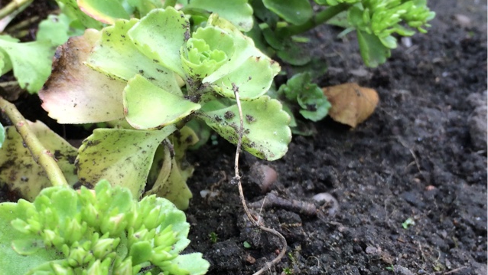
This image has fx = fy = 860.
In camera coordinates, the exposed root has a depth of three hundred fourteen millimetres.
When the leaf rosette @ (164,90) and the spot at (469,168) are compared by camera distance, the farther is the spot at (469,168).
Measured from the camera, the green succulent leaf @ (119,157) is three hundred twelve millimetres away.
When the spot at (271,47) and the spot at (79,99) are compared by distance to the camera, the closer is the spot at (79,99).
